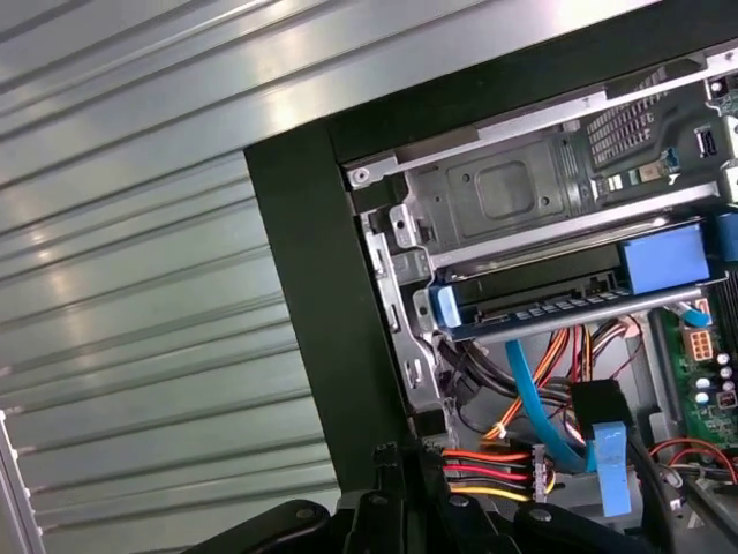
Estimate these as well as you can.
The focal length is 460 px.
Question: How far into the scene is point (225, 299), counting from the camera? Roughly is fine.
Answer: 38 centimeters, roughly.

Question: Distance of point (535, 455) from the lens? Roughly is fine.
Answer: About 16 centimeters.

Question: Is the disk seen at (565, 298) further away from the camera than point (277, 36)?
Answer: no

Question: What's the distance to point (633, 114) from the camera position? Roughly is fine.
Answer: Close to 22 centimeters.

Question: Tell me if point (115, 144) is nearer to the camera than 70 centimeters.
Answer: yes

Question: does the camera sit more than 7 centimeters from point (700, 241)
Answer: yes

